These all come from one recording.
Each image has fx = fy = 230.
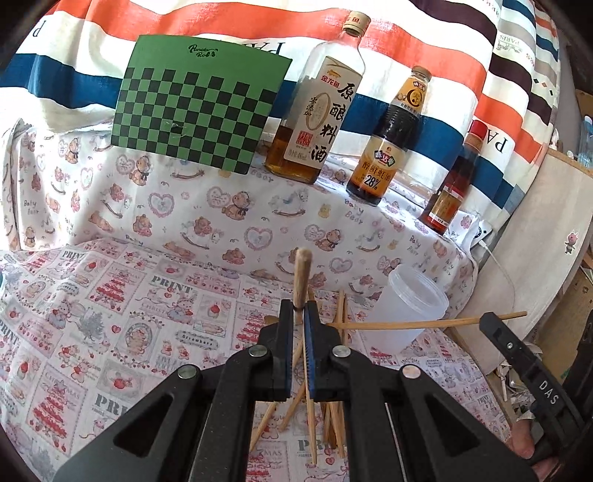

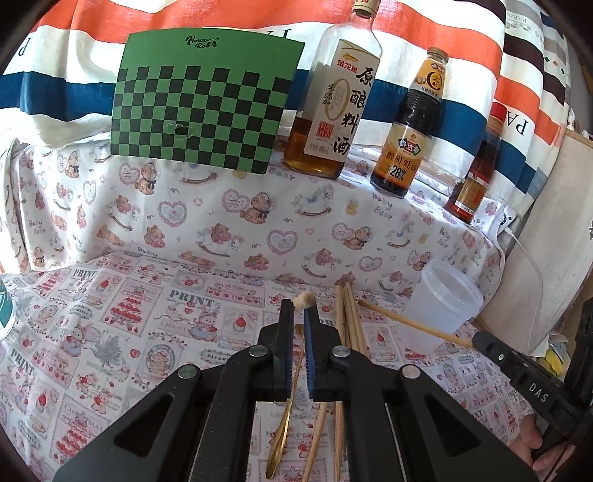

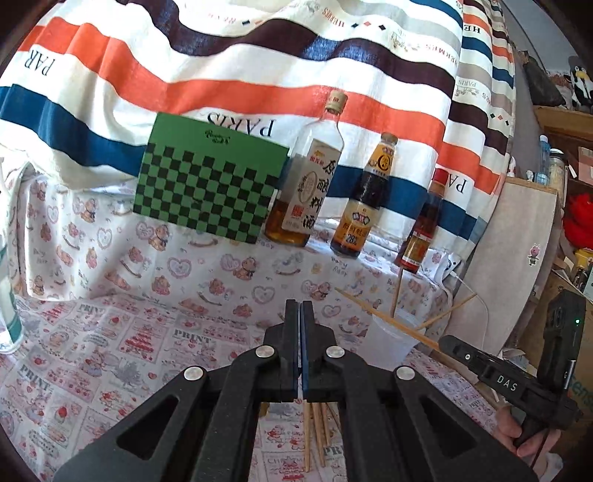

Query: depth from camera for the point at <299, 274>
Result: 0.351 m
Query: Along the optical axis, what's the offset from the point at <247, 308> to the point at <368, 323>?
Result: 0.091 m
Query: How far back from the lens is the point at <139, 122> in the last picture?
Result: 0.248 m
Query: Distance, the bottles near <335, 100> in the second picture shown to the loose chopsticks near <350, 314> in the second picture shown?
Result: 0.248 m
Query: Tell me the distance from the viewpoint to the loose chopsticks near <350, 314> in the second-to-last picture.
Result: 0.270 m
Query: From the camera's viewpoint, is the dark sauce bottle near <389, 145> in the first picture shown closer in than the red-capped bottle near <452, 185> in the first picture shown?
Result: yes
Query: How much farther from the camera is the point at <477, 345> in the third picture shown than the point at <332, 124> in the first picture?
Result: 0.129 m
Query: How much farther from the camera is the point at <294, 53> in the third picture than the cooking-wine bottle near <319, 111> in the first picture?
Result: 0.055 m
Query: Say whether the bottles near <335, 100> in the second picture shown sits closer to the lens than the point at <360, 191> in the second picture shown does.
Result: yes
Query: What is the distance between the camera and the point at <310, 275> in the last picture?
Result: 0.356 m
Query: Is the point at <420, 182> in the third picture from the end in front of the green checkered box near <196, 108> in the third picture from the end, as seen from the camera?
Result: no
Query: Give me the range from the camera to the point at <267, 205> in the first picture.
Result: 0.269 m
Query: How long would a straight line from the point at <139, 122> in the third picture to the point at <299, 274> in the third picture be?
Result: 0.354 m
